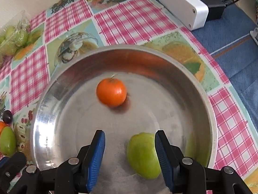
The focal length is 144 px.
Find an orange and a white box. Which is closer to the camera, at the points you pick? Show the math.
Orange: at (111, 91), depth ≈ 16.3 cm
White box: at (182, 2), depth ≈ 18.5 cm
Comparison: 16.3 < 18.5
Closer: orange
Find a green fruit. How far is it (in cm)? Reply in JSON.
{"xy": [143, 156], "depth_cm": 13.5}
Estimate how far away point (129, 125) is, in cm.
17.6
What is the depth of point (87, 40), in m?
0.238
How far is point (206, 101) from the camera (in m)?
0.135
